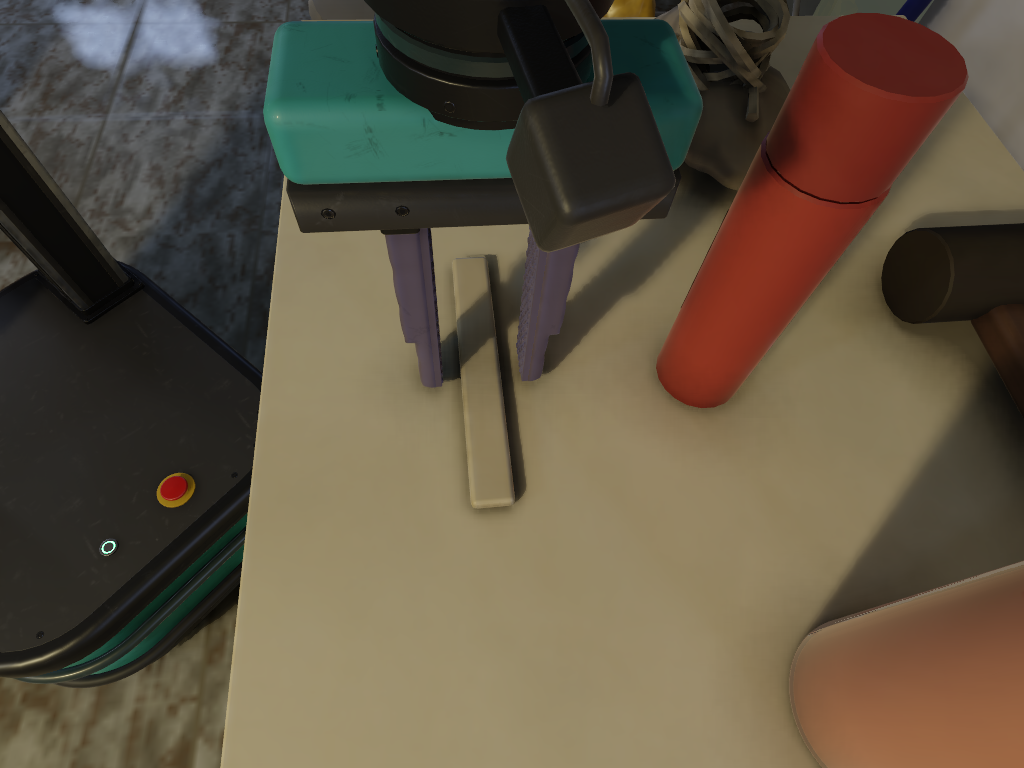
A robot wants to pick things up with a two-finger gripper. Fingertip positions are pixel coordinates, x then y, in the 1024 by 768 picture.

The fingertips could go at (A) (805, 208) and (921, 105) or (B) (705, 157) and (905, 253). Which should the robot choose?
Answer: A

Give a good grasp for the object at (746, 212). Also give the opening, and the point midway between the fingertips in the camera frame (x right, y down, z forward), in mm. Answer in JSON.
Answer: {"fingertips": [[749, 100], [937, 181]], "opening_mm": 68, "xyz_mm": [114, -85, 210]}

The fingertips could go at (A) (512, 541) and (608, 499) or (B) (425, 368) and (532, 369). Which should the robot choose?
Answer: B

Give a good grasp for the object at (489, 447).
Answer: [[440, 374], [518, 369]]

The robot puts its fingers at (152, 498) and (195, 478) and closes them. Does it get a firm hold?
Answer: Yes

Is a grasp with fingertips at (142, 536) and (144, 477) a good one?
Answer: No

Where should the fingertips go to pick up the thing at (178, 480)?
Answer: [[151, 510], [198, 469]]

